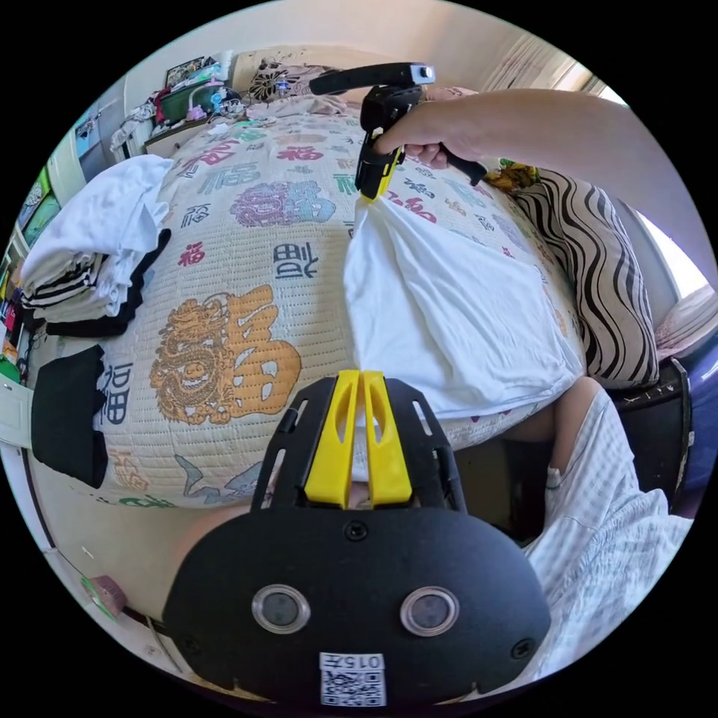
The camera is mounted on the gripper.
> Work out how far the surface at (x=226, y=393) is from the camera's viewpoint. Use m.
The depth is 0.20 metres.
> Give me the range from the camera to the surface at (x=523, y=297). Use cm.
The surface at (x=523, y=297) sits about 38 centimetres away.
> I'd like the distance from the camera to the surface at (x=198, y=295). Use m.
The depth is 0.23 metres.
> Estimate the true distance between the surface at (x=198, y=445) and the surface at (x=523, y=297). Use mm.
About 628 millimetres.
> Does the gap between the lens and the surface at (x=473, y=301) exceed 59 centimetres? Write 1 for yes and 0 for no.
0
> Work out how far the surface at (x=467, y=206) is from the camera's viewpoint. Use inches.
Its depth is about 18 inches.
